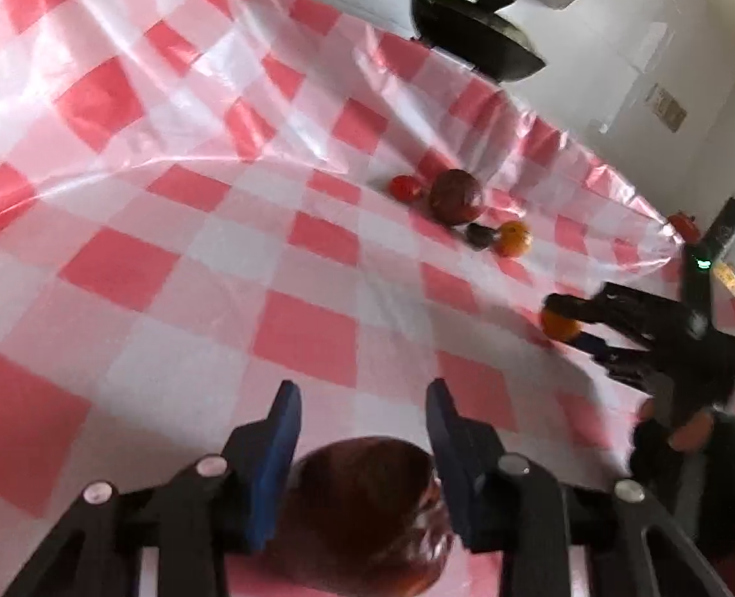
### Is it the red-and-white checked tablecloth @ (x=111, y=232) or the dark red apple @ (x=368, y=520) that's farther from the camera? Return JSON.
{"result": "red-and-white checked tablecloth"}

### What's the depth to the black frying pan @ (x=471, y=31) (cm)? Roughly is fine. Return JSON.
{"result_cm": 55}

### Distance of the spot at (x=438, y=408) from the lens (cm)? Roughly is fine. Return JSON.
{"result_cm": 11}

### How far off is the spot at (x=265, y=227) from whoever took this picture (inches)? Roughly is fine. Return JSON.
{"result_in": 11}

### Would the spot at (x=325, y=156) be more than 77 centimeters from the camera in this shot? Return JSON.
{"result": false}

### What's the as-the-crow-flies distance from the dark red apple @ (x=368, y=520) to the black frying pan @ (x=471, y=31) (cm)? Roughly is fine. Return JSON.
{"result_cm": 71}

